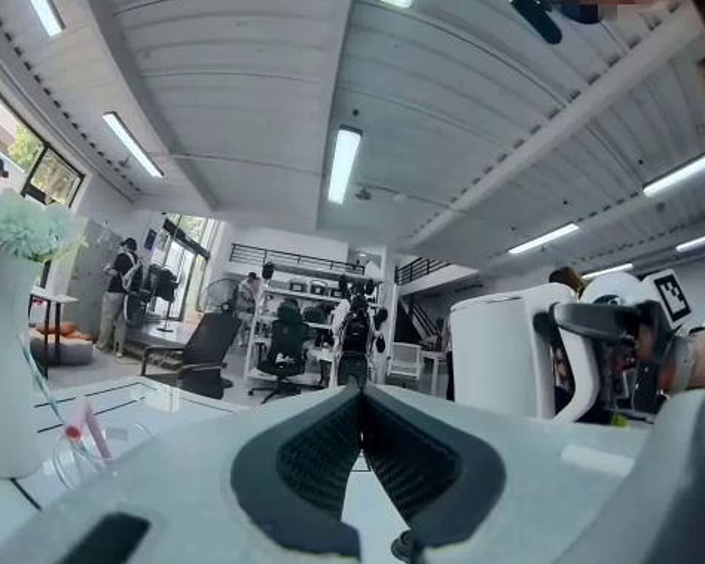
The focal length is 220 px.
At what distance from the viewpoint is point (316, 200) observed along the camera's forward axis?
3.105 m

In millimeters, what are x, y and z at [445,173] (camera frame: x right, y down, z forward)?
(1138, -1345, 2474)

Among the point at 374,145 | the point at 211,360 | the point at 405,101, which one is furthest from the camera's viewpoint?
the point at 374,145

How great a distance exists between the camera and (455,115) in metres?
1.666

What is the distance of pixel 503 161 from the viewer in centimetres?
202.7

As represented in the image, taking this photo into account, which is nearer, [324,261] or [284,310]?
[284,310]

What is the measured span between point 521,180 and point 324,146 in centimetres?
239.5

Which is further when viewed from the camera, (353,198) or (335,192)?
(353,198)

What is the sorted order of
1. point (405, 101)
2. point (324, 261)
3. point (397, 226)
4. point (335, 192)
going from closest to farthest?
point (405, 101) < point (335, 192) < point (397, 226) < point (324, 261)

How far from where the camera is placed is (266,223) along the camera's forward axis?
13.278ft

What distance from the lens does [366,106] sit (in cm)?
175.2

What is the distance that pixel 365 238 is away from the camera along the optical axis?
428.1 centimetres

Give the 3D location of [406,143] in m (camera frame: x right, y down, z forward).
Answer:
(0.571, -1.488, 2.136)

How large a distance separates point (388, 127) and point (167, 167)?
337.4 centimetres

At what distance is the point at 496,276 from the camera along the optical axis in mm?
4827

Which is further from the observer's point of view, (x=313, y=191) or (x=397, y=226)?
(x=397, y=226)

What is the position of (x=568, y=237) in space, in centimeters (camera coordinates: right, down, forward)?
(394.9, -81.0, 306.3)

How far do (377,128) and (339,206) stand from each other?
1.676m

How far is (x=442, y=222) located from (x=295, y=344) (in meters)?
2.882

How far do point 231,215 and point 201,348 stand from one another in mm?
3205

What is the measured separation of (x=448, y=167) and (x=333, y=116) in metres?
1.430

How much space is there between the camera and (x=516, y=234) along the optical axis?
3430 mm

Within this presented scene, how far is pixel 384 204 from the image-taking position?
3365mm
